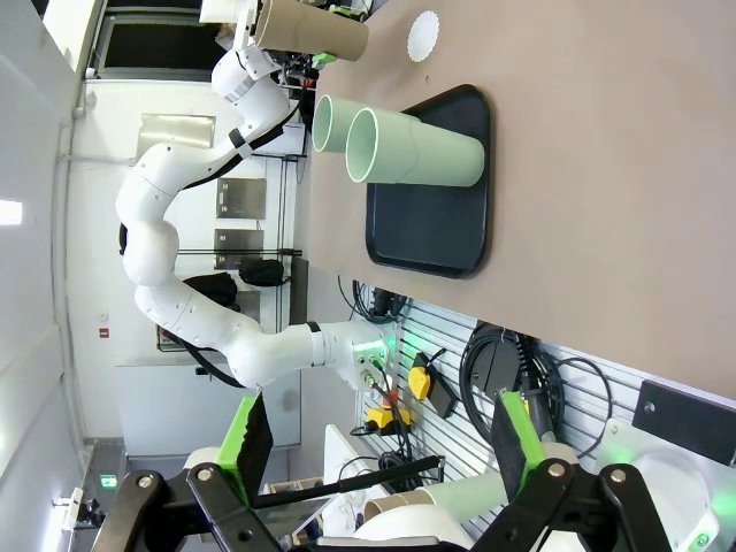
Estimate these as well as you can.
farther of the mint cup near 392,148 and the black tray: the black tray
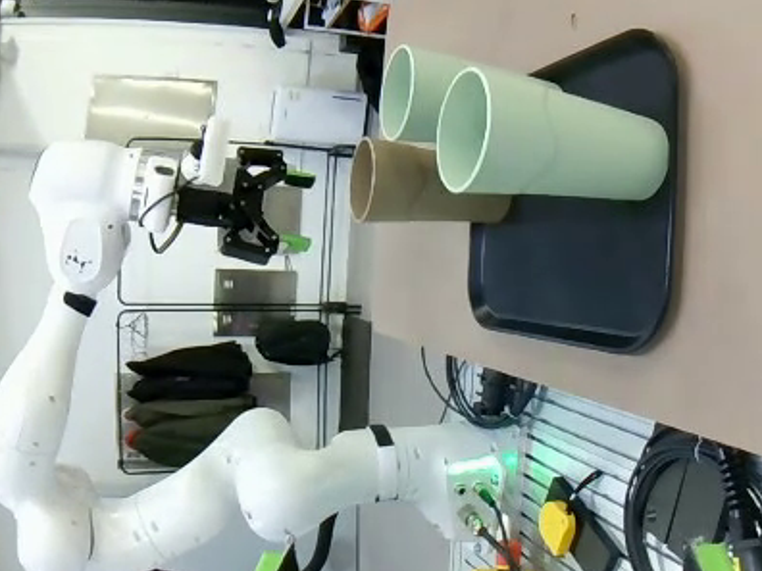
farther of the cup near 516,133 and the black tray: the black tray
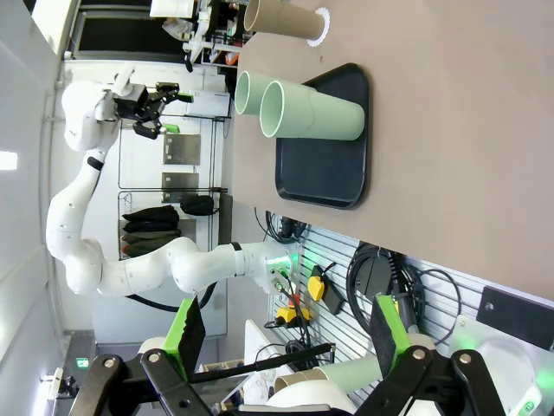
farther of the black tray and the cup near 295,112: the black tray
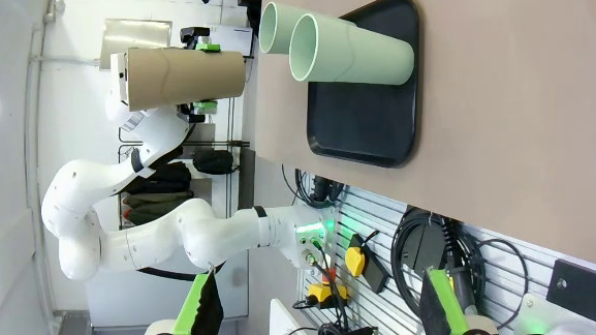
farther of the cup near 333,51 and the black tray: the black tray
